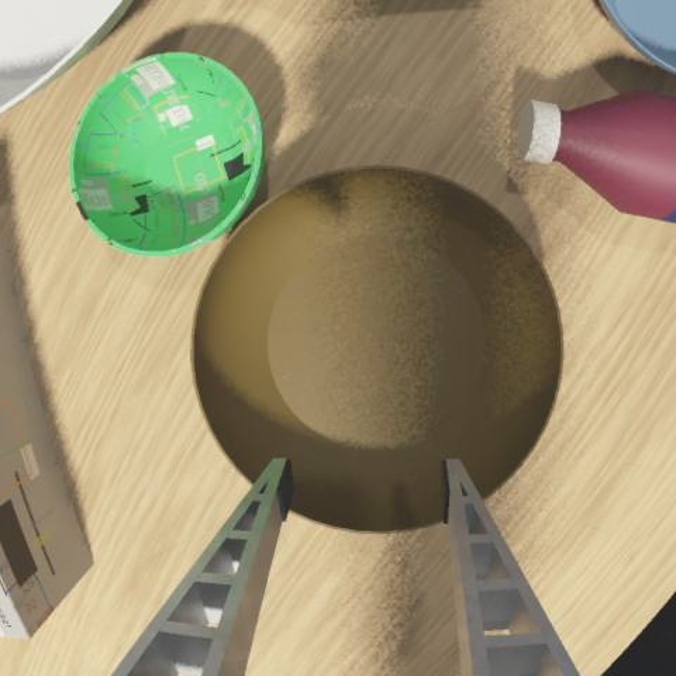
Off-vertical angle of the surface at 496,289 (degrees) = 53
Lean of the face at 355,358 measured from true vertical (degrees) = 90
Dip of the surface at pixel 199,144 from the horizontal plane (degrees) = 0
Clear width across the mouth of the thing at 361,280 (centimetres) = 17
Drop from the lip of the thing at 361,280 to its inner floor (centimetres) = 4
